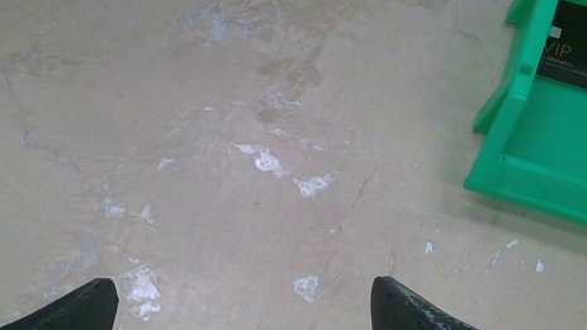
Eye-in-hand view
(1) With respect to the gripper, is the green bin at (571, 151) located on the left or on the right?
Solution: Right.
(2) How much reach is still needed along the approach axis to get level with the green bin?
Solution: About 0.169 meters.
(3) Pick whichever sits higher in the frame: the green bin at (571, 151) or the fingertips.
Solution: The green bin at (571, 151).
